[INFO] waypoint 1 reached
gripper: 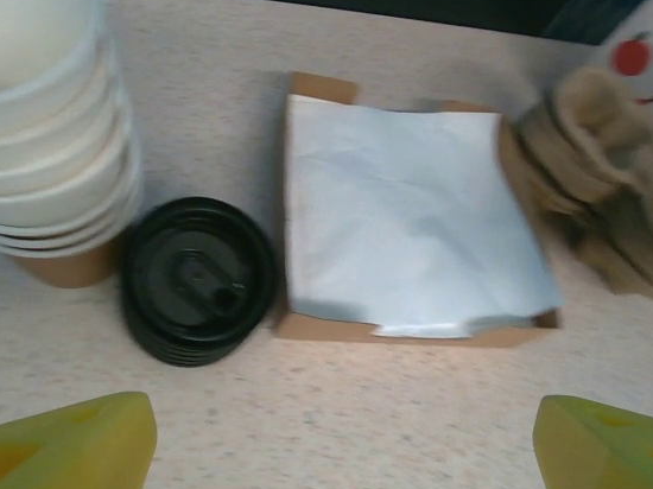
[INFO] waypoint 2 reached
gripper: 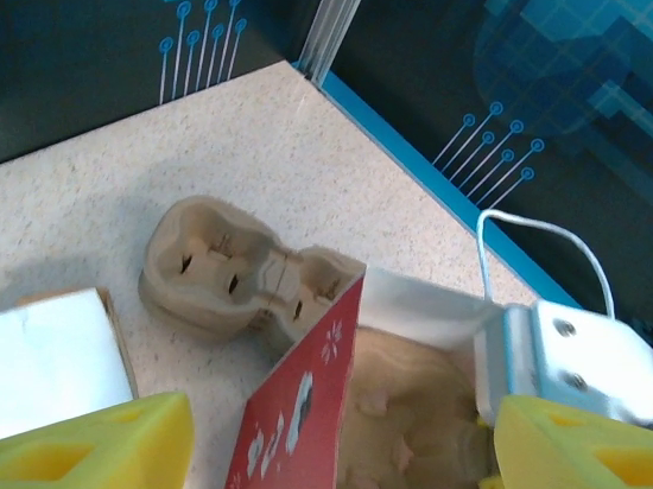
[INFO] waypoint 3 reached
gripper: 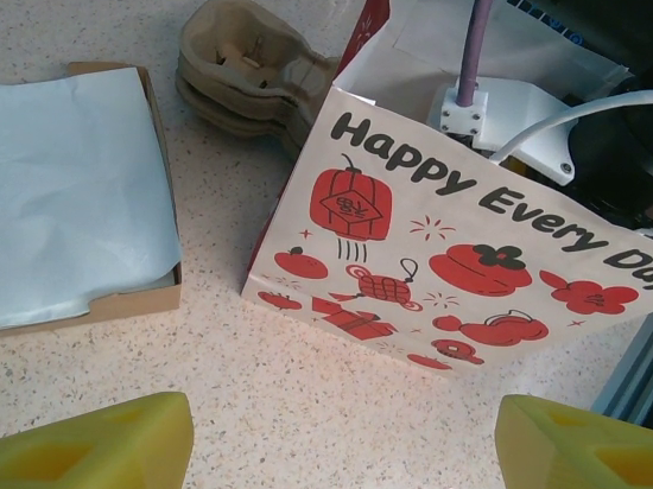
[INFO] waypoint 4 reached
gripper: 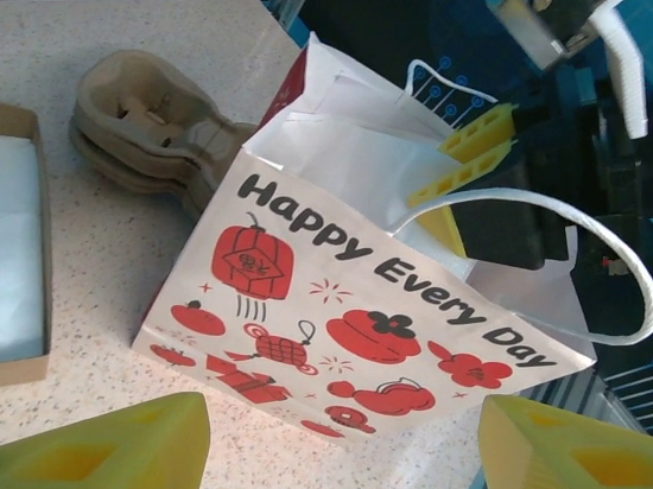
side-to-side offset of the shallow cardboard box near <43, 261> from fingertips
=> left by 8.8 inches
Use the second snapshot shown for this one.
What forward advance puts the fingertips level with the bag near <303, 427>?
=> about 3.8 inches
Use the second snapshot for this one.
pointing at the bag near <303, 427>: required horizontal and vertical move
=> left by 0.8 inches / down by 4.4 inches
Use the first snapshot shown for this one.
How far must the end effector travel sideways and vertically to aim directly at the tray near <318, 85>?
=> left by 0.9 inches / up by 0.7 inches
